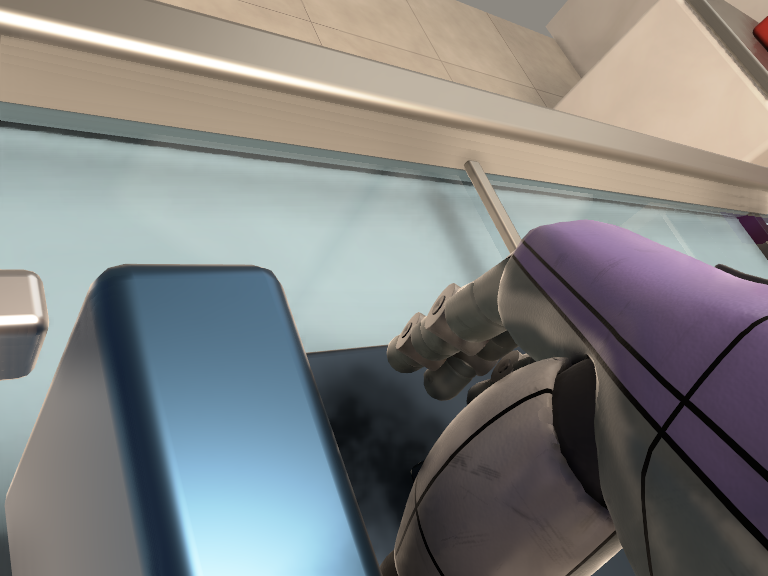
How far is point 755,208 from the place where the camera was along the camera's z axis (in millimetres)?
670

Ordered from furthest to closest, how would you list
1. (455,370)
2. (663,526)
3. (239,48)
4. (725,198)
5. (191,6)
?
(191,6) → (725,198) → (239,48) → (455,370) → (663,526)

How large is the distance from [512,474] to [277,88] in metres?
0.23

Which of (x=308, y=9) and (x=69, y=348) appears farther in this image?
(x=308, y=9)

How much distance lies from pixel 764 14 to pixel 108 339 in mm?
3203

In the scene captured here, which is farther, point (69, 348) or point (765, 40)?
point (765, 40)

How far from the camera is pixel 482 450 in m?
0.09

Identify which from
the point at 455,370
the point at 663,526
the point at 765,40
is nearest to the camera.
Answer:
the point at 663,526

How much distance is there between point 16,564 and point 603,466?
0.13m

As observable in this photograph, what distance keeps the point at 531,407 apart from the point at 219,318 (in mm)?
46

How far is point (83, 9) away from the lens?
23.0 cm

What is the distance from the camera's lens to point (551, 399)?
3.46 inches

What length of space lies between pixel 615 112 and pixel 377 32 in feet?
2.93

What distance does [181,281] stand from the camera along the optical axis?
9.0 cm

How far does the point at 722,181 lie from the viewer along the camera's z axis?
569 millimetres

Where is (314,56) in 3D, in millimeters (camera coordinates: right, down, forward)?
(-33, -111, 299)

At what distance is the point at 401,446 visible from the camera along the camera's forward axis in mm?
223

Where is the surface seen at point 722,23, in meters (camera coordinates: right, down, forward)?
(0.967, -0.756, 1.783)

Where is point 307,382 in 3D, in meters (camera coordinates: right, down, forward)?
(-0.011, 0.014, 0.092)

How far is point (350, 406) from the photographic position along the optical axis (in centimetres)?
22.1

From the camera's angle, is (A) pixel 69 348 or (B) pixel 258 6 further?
(B) pixel 258 6

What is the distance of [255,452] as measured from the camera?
0.266 ft
